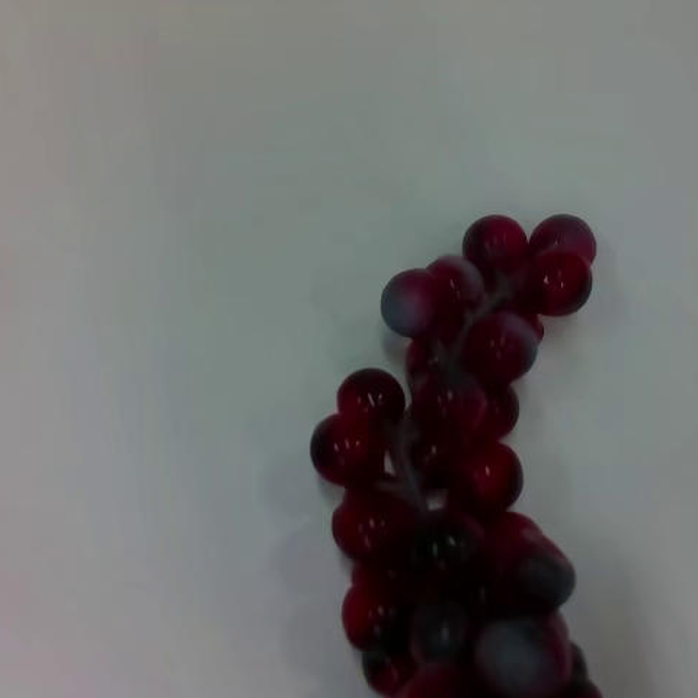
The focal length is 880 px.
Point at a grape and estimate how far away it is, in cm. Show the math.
Location: (346, 451)
Edges: (340, 483), (356, 421)
Apparent size = sqrt((356 - 340)**2 + (483 - 421)**2) = 64 px
Physical size ~ 1.5 cm
Distance from the camera = focal length * physical size / apparent size = 880 * 1.5 / 64 = 20.6 cm
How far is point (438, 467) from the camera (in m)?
0.198
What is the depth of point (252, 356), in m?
0.234
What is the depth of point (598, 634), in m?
0.215
